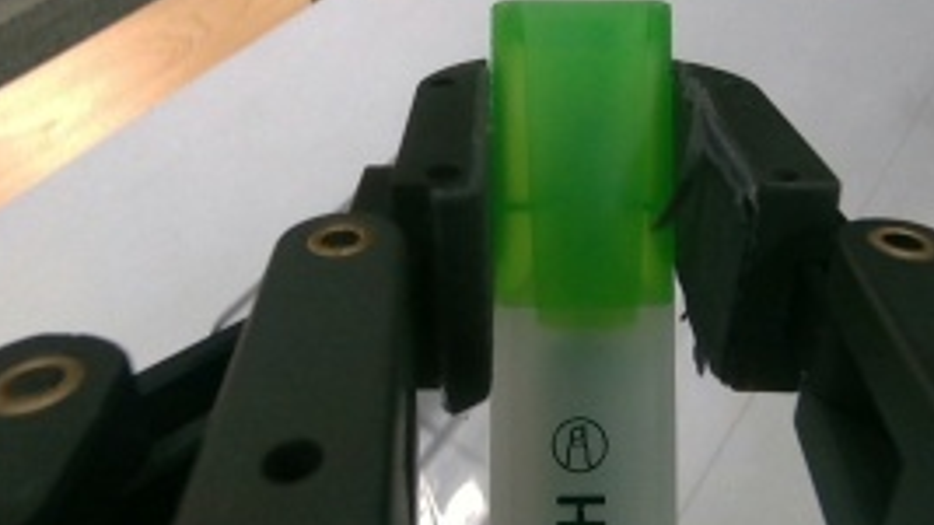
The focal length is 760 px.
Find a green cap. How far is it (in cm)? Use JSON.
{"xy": [582, 50], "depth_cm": 9.0}
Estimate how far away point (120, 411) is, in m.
0.060
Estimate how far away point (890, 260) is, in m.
0.073
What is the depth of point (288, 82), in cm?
38.4
